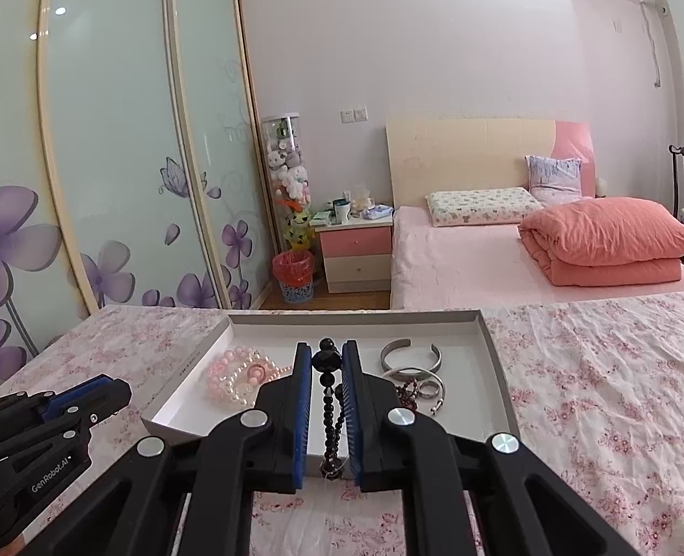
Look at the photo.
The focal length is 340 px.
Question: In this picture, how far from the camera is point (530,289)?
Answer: 104.3cm.

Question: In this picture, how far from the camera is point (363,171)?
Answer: 218.5cm.

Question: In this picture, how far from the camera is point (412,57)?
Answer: 182.1cm.

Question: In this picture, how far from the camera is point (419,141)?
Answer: 198.8cm.

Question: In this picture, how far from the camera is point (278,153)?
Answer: 201.6cm.

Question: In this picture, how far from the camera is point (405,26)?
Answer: 173.6cm.

